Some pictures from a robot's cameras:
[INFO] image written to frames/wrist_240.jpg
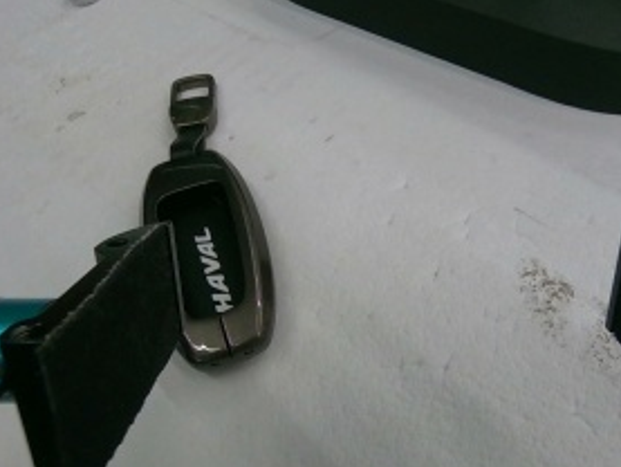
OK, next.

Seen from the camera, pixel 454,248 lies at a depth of 172 mm.
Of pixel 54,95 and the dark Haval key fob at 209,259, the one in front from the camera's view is the dark Haval key fob at 209,259.
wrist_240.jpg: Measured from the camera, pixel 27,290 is 183 mm away.
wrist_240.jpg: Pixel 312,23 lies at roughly 272 mm from the camera.
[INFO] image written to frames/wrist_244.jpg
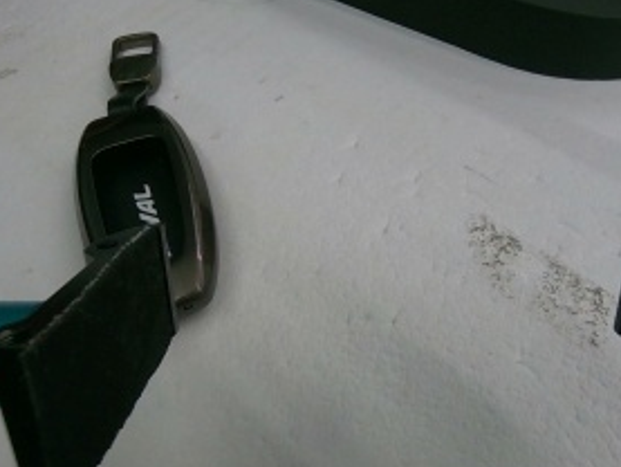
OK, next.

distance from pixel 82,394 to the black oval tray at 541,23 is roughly 207 mm
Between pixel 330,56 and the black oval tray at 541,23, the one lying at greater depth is pixel 330,56.
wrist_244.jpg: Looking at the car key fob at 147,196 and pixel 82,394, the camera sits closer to pixel 82,394.
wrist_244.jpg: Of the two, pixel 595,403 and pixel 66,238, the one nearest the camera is pixel 595,403.
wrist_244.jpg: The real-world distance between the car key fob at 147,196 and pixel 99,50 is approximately 110 mm.
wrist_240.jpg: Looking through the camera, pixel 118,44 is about 279 mm away.
